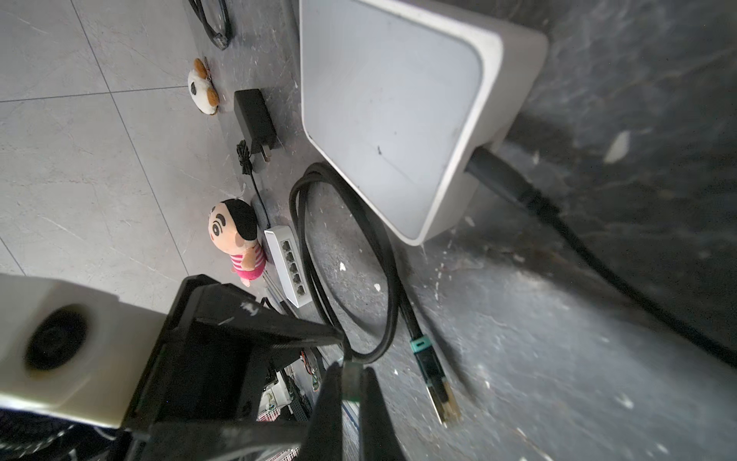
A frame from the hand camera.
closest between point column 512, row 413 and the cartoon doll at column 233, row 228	point column 512, row 413
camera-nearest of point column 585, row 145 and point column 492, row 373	point column 585, row 145
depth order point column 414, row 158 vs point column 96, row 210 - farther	point column 96, row 210
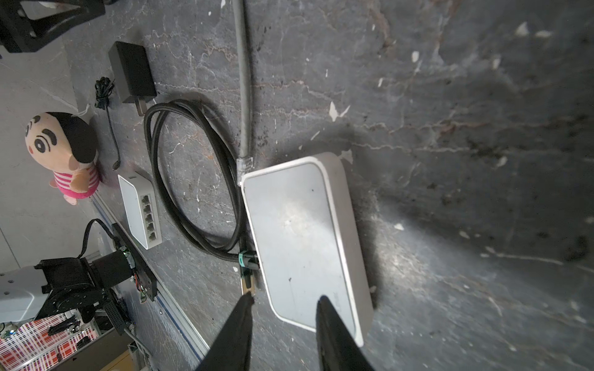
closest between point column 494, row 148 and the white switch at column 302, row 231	point column 494, row 148
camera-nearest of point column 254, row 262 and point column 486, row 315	point column 486, row 315
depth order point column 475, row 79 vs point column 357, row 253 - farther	point column 357, row 253
